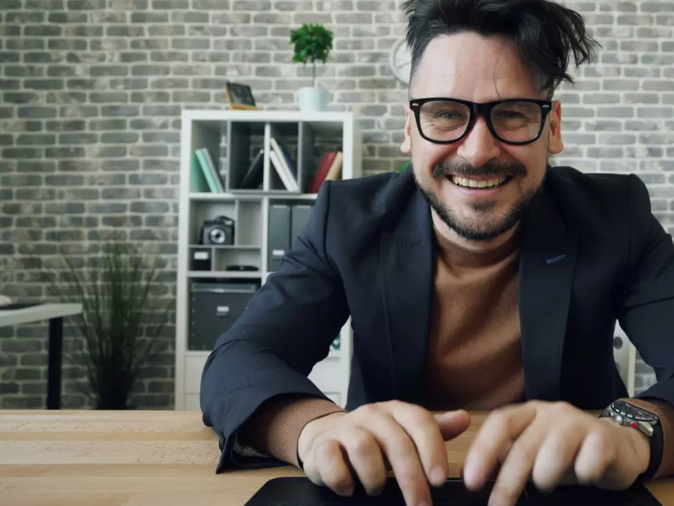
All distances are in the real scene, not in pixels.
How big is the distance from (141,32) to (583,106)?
2690 mm

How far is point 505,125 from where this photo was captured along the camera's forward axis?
113 centimetres

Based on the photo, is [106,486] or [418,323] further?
[418,323]

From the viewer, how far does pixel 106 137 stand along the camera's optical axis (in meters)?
3.50

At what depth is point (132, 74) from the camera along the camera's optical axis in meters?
3.51

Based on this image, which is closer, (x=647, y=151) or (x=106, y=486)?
(x=106, y=486)

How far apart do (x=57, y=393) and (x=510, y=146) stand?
2.64m

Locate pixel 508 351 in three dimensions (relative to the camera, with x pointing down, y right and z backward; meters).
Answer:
(0.21, 0.37, -1.32)

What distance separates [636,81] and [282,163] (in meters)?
2.18

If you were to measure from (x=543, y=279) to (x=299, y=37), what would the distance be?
2398mm

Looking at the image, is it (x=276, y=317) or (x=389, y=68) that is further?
(x=389, y=68)

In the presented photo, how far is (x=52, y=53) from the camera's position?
11.4ft

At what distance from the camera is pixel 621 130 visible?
355 cm

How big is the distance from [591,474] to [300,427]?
1.10 ft

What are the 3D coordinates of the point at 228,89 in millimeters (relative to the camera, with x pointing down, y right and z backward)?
(-878, -581, -3148)

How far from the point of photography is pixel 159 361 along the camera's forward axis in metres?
3.52

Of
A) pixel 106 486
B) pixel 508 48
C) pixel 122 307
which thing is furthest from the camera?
pixel 122 307

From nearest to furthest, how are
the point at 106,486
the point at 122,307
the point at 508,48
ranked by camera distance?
the point at 106,486 < the point at 508,48 < the point at 122,307

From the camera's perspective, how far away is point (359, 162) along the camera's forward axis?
3.48 meters

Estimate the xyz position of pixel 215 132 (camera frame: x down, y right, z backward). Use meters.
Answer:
(-0.70, -0.70, -3.40)

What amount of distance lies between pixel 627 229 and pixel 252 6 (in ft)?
9.52

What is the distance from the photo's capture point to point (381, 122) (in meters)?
3.54

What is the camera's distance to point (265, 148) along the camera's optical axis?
121 inches
